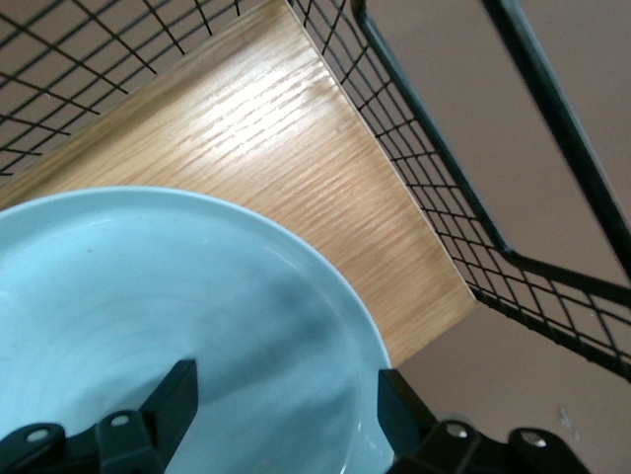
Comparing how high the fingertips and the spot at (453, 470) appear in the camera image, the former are higher.
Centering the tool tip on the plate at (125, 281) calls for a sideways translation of 0.06 metres to the left.
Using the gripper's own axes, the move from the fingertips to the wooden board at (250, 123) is 0.02 metres to the left, 0.11 metres up and 0.00 metres back.
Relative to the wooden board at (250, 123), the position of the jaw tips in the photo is lower.
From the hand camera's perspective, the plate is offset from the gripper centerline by 0.05 metres up.
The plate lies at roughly 0.14 metres from the camera.
